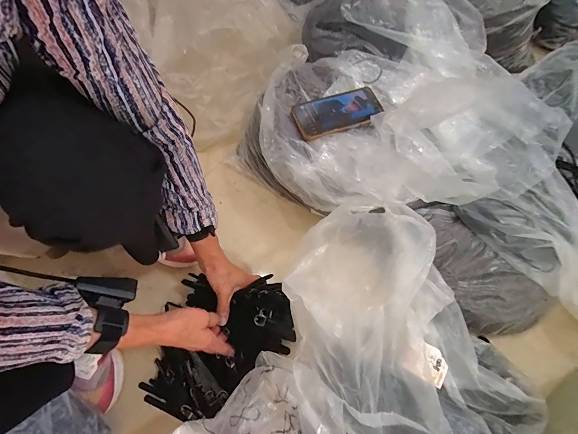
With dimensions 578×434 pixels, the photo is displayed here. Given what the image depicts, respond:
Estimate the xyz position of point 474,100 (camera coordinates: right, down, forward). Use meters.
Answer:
(0.309, -0.195, 0.505)

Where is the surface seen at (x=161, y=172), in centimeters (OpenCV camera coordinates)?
(-15.3, -5.3, 36.4)

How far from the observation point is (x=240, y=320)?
1.643ft

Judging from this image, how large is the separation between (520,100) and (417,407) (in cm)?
57.2

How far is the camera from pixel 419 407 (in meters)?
0.440

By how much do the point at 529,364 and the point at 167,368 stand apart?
2.164ft

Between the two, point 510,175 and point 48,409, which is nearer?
point 48,409

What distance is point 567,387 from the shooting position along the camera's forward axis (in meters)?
0.509

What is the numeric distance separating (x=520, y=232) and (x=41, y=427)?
757 mm

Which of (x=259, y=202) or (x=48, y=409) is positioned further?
(x=259, y=202)

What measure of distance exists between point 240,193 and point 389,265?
1.190ft

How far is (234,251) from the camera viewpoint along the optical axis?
2.129 feet

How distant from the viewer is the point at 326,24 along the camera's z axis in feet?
2.179

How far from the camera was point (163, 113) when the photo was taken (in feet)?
1.032

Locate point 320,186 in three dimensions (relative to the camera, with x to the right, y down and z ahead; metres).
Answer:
(0.052, -0.051, 0.497)

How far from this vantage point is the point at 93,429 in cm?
44.8

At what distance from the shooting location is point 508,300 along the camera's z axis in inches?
20.12

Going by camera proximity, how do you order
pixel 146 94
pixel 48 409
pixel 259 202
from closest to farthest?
pixel 146 94
pixel 48 409
pixel 259 202

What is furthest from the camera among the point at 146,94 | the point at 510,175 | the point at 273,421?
the point at 510,175

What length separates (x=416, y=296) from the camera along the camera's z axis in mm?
479

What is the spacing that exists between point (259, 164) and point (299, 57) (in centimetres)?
24.5

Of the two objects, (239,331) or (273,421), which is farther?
(239,331)

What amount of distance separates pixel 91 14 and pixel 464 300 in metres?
0.606
